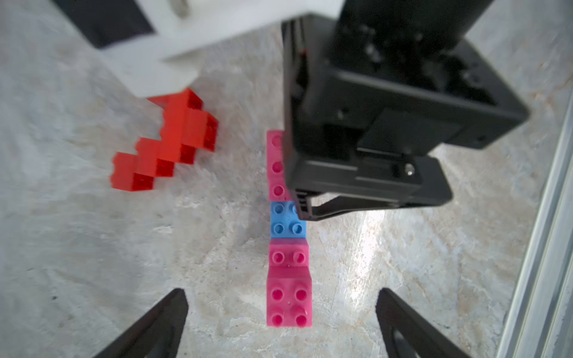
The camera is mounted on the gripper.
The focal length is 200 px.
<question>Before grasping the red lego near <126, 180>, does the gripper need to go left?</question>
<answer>yes</answer>
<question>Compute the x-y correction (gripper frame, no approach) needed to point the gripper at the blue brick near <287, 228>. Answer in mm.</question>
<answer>Move 4 millimeters right and 22 millimeters down.</answer>
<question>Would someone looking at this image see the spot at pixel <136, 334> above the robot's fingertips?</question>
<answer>No.</answer>
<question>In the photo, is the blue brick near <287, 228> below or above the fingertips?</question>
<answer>The blue brick near <287, 228> appears above the fingertips in the photo.</answer>
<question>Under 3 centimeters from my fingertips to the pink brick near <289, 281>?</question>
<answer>no</answer>
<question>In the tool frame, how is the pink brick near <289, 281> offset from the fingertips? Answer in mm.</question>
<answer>Shift 5 millimeters right, 31 millimeters down and 32 millimeters forward.</answer>
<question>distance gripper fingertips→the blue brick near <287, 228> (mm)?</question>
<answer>Something like 78 millimeters.</answer>
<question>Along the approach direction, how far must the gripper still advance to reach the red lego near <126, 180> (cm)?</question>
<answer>10.1 centimeters from the fingertips.</answer>
